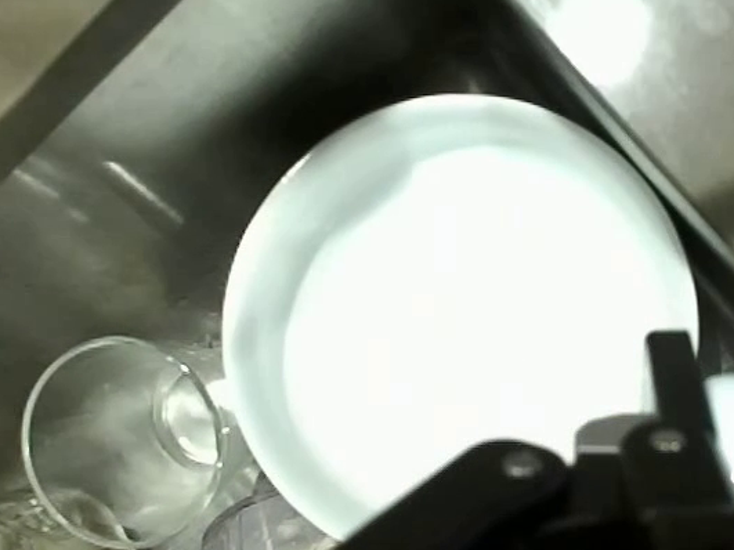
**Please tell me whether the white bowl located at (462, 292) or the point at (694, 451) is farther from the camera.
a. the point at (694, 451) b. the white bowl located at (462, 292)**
b. the white bowl located at (462, 292)

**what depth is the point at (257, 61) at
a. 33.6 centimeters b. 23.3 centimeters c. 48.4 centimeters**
a. 33.6 centimeters

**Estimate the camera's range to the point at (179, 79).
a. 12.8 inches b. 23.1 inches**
a. 12.8 inches

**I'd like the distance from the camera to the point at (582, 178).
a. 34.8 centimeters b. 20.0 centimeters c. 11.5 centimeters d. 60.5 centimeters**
a. 34.8 centimeters

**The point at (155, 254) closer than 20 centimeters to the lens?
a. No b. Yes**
a. No

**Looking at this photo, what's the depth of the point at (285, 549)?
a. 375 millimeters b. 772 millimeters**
a. 375 millimeters

